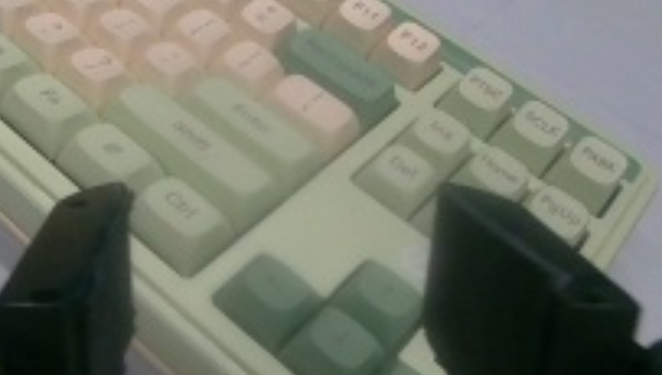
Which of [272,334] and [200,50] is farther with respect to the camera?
[200,50]

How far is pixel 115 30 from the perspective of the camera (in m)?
0.20

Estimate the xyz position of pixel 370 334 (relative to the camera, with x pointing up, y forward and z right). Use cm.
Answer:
(-3.3, 16.2, 0.8)

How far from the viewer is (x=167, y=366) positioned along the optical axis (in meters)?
0.16

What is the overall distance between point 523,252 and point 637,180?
16.2 cm

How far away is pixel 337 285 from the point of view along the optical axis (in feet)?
0.56

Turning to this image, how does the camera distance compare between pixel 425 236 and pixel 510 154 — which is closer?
pixel 425 236

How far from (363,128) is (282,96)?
0.03 m

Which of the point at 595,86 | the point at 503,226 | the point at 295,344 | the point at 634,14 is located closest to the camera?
the point at 503,226

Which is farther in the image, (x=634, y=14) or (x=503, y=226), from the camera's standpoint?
(x=634, y=14)

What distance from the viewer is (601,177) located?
213mm

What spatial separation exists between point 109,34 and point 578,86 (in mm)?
213

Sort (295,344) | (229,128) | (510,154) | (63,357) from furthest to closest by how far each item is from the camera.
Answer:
(510,154)
(229,128)
(295,344)
(63,357)

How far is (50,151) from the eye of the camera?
17.1 cm

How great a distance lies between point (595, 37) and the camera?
36.6cm

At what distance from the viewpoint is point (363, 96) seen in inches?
8.26

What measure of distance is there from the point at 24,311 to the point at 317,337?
91 mm

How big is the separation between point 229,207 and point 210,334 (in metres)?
0.03

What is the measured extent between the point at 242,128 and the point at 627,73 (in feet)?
0.75

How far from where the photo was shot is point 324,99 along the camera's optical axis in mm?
205

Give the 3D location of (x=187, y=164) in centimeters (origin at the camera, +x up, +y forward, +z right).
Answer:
(0.6, 17.5, -3.6)

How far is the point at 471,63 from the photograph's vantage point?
0.25 m

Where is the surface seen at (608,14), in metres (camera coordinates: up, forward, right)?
(0.087, 0.387, 0.137)
